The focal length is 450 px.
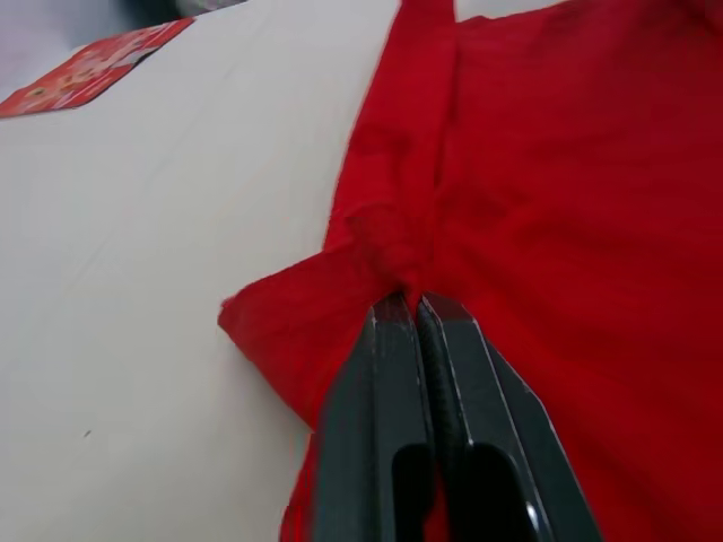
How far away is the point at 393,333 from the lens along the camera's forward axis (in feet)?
0.24

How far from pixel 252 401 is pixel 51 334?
140mm

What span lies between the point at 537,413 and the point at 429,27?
0.917 ft

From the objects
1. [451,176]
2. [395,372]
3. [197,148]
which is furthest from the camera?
[197,148]

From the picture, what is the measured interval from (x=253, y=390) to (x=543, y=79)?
208mm

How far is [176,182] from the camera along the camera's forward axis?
303 millimetres

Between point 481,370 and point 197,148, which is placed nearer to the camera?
point 481,370

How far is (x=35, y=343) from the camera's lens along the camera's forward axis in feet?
0.72

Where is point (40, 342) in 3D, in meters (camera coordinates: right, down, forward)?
(-0.161, 0.036, 0.220)

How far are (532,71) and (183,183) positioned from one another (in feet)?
0.74

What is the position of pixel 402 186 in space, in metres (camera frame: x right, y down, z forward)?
(0.017, -0.034, 0.185)

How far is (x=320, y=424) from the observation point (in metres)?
0.06

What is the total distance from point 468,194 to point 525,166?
0.096 ft

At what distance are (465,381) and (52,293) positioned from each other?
264 millimetres

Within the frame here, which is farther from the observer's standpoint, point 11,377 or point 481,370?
point 11,377

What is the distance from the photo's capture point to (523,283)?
133 millimetres

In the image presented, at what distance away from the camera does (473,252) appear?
0.15 meters

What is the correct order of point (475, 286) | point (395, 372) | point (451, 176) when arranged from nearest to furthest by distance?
point (395, 372), point (475, 286), point (451, 176)

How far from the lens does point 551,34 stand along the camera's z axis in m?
0.26

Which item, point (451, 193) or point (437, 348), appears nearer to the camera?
point (437, 348)

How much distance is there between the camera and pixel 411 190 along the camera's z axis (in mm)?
182

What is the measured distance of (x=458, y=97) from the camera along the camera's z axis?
23.7 cm

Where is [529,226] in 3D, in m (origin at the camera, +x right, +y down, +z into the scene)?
(0.058, -0.015, 0.153)
